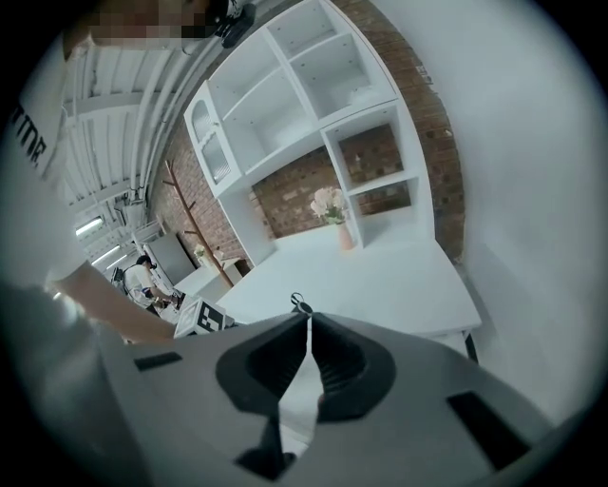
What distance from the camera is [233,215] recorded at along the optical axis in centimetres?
85.3

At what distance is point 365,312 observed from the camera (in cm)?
34.2

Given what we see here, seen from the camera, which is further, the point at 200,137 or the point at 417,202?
the point at 200,137

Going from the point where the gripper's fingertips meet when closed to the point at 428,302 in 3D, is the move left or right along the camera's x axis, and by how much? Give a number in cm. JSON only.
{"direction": "right", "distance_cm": 29.9}

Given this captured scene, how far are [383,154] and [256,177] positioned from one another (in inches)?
27.83

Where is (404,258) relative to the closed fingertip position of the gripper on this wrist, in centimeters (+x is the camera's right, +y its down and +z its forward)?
(34.5, -0.2, 34.5)

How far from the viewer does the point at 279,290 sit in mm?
593

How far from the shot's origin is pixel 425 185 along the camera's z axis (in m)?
0.39

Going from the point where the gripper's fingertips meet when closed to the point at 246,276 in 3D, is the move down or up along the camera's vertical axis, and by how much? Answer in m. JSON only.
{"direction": "down", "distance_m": 0.156}

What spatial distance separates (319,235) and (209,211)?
1.28 metres

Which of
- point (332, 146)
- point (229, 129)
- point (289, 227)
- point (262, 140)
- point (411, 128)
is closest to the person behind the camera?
point (411, 128)

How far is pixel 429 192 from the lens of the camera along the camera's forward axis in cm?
39.2

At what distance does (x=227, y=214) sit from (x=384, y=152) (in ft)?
3.15

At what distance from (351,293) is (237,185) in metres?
0.78

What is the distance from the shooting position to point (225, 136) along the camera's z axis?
0.55m

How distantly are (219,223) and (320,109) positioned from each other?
138.3cm

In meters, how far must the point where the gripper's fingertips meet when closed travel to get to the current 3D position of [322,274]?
0.48

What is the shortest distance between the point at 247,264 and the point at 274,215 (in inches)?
30.20

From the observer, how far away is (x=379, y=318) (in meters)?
0.31

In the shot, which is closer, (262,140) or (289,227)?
(262,140)

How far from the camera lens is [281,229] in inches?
43.60

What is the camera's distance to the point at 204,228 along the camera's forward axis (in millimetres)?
1569

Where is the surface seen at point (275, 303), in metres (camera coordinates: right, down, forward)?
(-0.123, 0.230, 0.519)

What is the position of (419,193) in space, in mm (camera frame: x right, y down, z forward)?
(421, -190, 449)

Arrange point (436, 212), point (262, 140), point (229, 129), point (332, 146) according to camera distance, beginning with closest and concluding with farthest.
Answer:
point (332, 146), point (229, 129), point (436, 212), point (262, 140)

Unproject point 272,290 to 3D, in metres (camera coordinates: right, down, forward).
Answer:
(-0.160, 0.208, 0.612)

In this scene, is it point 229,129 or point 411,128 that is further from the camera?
point 229,129
